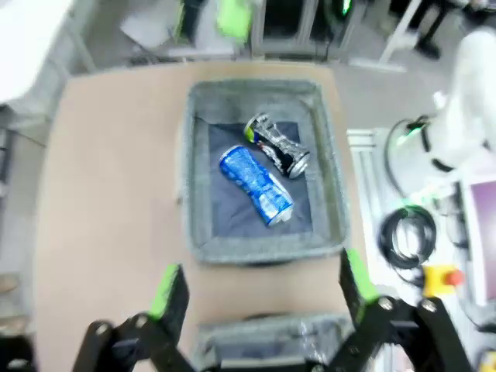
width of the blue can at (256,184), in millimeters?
48
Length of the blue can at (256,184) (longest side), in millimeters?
140
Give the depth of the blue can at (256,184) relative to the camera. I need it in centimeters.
41.6
